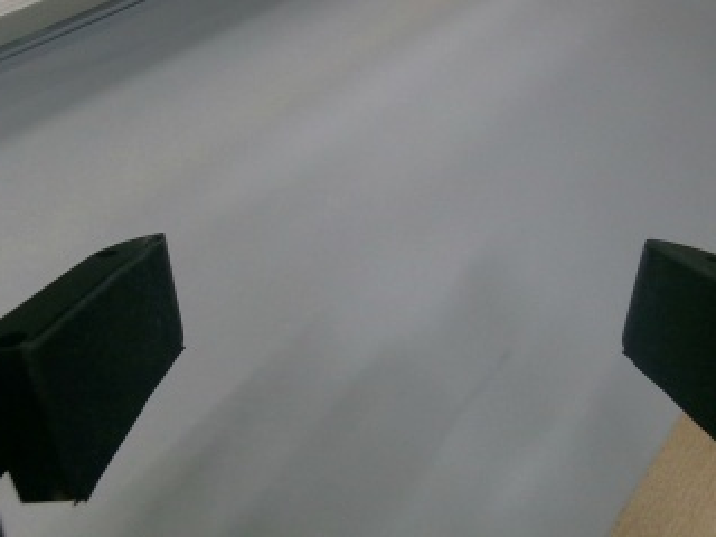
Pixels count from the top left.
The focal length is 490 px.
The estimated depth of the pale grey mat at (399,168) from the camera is 17 cm.
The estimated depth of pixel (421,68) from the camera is 20 cm.
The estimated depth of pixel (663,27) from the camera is 22 cm.
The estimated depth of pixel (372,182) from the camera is 17 cm.
